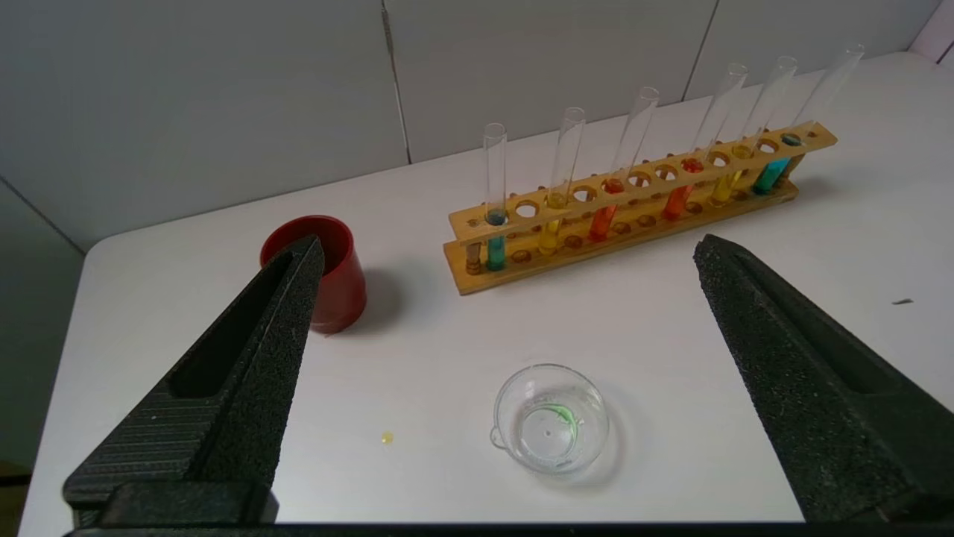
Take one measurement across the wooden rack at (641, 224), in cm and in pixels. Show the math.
Real size ≈ 41.8 cm
Edges: (446, 256), (835, 143)
Apparent size = √((835 - 446)² + (256 - 143)²) = 405 px
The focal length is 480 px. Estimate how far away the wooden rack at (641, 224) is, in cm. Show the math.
Distance from the camera = focal length · real size / apparent size = 480 · 41.8 / 405 = 49.5 cm
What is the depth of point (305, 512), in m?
0.370
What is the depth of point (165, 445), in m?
0.067
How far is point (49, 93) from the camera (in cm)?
43.3
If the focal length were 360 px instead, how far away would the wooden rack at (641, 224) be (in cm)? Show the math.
Distance from the camera = focal length · real size / apparent size = 360 · 41.8 / 405 = 37.2 cm
